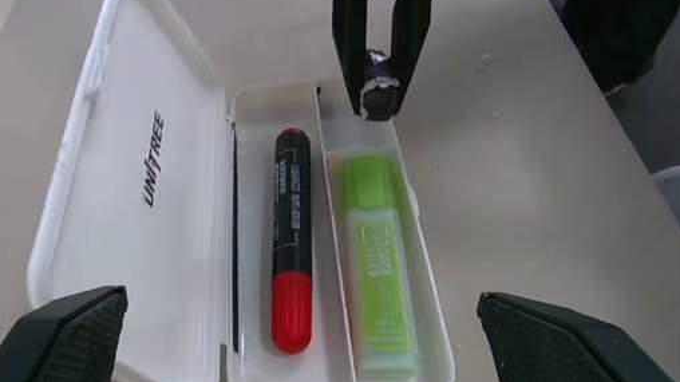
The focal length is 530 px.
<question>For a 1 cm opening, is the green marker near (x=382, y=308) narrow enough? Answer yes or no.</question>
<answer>No</answer>
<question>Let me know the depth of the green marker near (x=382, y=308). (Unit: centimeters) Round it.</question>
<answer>21 cm</answer>
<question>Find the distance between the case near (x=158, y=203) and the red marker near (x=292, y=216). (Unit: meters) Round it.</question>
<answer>0.06 m</answer>
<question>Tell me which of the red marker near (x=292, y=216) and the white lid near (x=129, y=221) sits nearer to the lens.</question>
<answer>The white lid</answer>
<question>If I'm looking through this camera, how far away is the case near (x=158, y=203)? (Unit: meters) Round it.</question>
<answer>0.21 m</answer>
